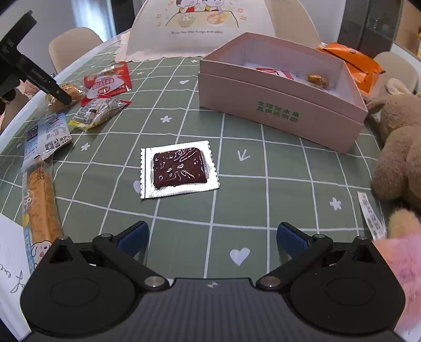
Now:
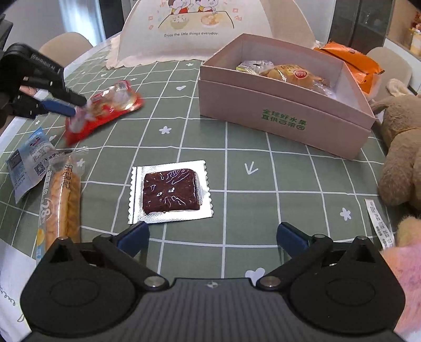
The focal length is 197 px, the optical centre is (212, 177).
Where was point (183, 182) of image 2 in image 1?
moved
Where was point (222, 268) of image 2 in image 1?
[208, 246]
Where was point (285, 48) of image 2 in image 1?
[286, 47]
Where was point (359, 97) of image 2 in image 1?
[354, 92]
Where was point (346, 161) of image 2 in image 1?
[340, 155]
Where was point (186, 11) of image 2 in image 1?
[193, 10]
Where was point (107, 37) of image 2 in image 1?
[117, 33]
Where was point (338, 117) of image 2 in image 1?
[330, 110]
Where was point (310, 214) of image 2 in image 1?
[299, 201]
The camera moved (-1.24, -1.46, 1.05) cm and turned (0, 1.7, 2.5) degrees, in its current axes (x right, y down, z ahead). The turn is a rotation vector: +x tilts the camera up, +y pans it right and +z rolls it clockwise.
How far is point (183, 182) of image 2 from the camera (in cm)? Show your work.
Match in image 1: it moved, so can't triangulate
Depth: about 17.0 cm
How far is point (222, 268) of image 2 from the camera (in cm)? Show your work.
Match in image 1: (208, 246)
Lens distortion: too large to triangulate
Depth: about 13.2 cm
